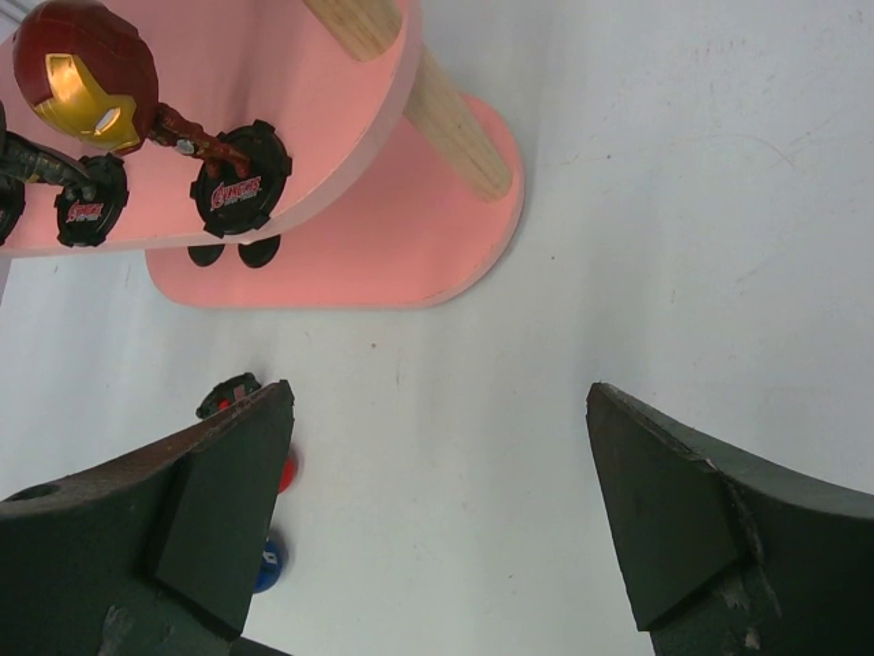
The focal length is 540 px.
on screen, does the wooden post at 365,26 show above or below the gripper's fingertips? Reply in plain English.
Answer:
In the photo, the wooden post at 365,26 is above the gripper's fingertips.
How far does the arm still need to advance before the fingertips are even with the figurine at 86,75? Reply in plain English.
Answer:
The along-axis distance from the fingertips to the figurine at 86,75 works out to 10.2cm.
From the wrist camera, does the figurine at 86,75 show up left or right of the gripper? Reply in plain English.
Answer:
The side of the gripper that the figurine at 86,75 is on is the left.
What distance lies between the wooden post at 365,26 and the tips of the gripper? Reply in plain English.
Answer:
The distance separating the wooden post at 365,26 from the fingertips is 16.7cm.
